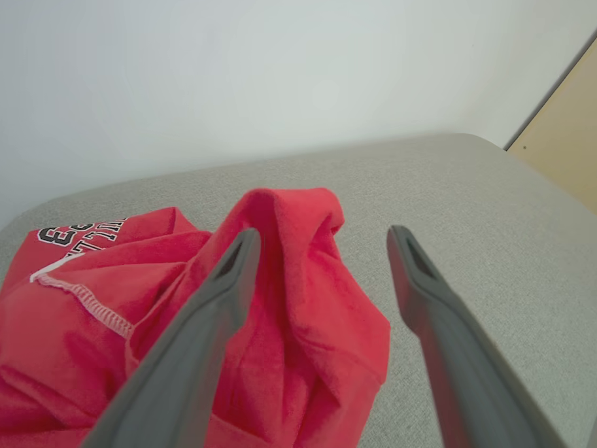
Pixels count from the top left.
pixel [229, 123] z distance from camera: 0.475 m
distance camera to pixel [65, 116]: 0.344 m
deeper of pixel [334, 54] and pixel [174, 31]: pixel [334, 54]
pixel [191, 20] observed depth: 0.343 m
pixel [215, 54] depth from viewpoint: 0.389 m
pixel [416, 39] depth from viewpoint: 0.564 m
